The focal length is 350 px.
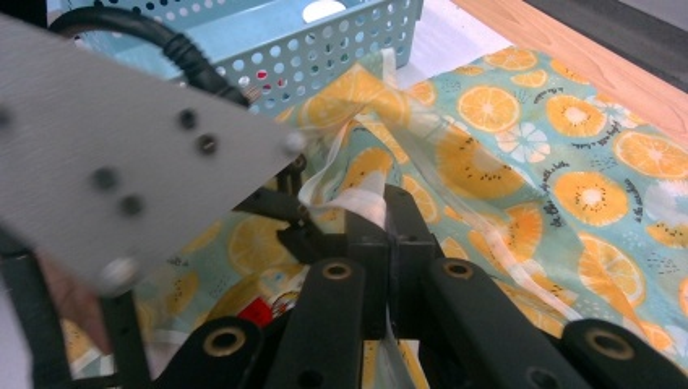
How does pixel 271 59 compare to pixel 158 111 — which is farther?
pixel 271 59

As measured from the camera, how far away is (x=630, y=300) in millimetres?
214

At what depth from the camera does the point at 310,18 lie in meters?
0.40

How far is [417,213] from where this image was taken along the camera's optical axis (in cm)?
9.5

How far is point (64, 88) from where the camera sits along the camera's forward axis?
0.249 ft

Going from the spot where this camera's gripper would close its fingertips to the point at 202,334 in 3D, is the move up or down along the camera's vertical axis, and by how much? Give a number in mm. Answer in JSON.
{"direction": "down", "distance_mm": 17}

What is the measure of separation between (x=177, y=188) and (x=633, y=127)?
0.34 metres

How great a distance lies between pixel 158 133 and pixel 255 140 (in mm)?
28

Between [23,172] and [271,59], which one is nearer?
[23,172]

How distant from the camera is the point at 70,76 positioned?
0.252 ft

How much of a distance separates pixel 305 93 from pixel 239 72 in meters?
0.07

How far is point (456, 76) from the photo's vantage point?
32.8 centimetres

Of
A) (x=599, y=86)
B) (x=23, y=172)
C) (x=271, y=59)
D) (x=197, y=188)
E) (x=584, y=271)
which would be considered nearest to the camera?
(x=23, y=172)

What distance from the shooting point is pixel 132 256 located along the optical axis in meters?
0.09

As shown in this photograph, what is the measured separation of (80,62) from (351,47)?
249mm

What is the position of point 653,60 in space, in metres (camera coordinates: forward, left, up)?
(1.258, -1.112, 0.479)

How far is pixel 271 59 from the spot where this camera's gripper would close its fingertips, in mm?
201

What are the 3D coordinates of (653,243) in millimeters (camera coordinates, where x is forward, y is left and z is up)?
(231, -205, -33)

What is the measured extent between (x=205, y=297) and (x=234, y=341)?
0.19 m

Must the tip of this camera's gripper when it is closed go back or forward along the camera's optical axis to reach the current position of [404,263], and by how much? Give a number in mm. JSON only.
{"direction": "back", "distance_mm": 33}

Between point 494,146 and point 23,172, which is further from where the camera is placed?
point 494,146

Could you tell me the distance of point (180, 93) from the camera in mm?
91

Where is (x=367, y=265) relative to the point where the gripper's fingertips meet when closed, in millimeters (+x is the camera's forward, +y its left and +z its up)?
(-30, 3, -10)

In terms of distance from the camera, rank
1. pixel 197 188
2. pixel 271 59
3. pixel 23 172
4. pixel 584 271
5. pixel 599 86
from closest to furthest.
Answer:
pixel 23 172 < pixel 197 188 < pixel 584 271 < pixel 271 59 < pixel 599 86

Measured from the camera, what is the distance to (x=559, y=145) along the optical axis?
0.916 ft

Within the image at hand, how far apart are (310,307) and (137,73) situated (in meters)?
0.07

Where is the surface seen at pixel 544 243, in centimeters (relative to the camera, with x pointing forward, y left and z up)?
(22.6, -13.0, -3.2)
